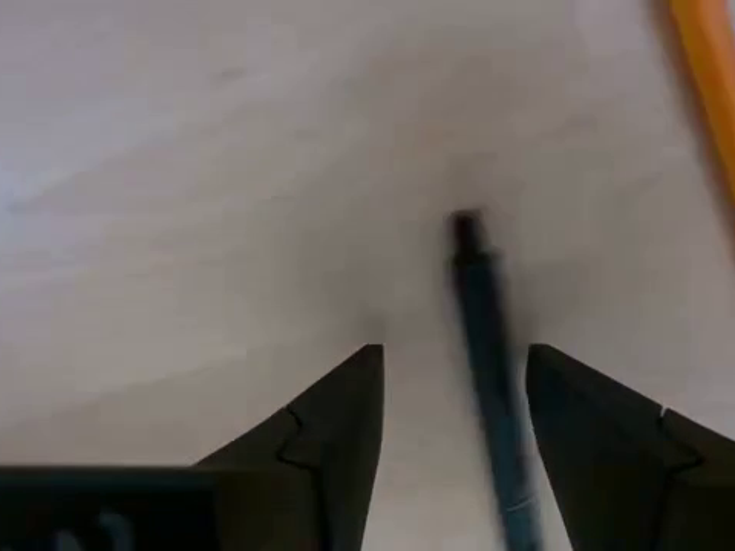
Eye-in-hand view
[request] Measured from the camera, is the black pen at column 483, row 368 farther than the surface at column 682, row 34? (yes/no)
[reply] Yes
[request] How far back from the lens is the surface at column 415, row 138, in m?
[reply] 0.095m
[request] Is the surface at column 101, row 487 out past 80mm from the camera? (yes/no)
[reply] No
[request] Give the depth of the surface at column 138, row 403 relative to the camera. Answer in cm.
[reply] 12.2cm
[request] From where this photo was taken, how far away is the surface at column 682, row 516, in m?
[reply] 0.051m
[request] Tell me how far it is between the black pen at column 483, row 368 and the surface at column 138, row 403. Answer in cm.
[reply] 8.2cm
